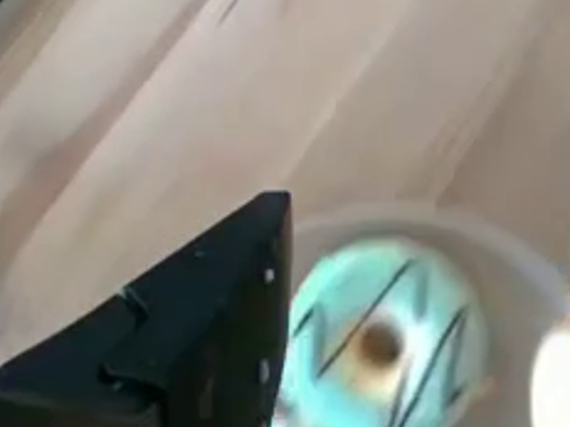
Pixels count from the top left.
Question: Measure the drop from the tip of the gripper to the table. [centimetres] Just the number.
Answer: 26.2

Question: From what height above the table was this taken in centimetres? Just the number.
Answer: 37.3

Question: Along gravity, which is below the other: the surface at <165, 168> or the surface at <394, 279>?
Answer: surface at <165, 168>

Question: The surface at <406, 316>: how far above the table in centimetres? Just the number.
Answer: 3.6

